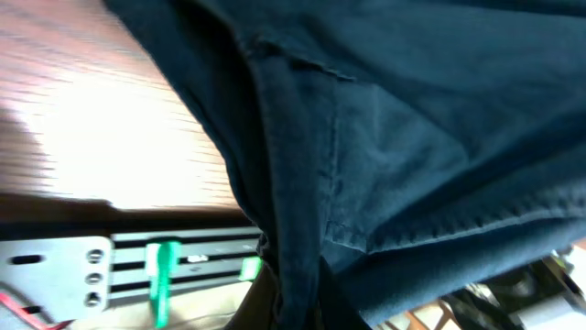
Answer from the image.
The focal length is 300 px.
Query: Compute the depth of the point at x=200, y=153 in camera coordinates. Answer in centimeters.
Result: 24 centimeters from the camera.
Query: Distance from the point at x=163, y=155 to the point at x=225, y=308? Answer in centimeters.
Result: Close to 18 centimeters.
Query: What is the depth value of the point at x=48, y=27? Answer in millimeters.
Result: Estimated at 166 millimeters.
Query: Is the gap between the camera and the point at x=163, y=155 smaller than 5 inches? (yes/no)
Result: no
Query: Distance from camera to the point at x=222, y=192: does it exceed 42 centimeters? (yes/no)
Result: no
